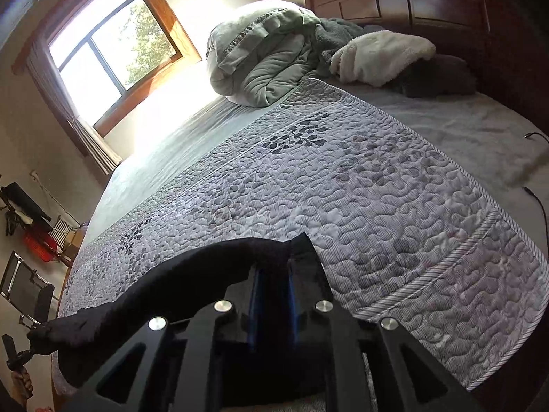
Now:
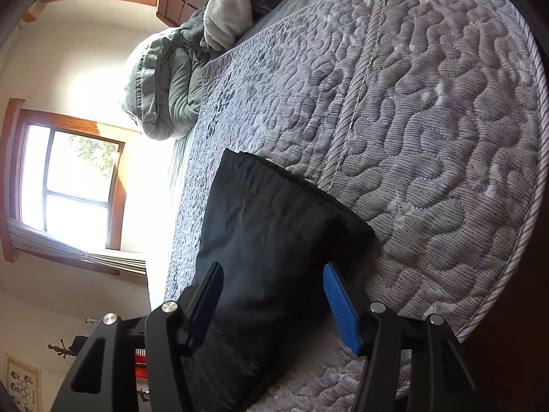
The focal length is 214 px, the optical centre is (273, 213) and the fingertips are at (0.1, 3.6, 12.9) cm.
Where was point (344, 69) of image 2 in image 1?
[421, 262]
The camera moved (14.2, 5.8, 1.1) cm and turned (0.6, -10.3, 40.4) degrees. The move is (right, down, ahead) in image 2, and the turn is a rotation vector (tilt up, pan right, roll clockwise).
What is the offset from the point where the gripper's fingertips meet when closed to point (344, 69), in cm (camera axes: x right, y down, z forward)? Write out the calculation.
Match in image 1: (421, 262)
Lens distortion: too large to triangulate
Depth by eye ≈ 16.3 cm
Right of the camera ≈ 6.9 cm
Down from the camera ≈ -13.9 cm
Offset = (right, down, depth) - fingertips = (6.9, -13.9, 16.3) - (0.1, 3.6, 12.9) = (6.8, -17.5, 3.4) cm
Would closing now pinch that exact spot? no
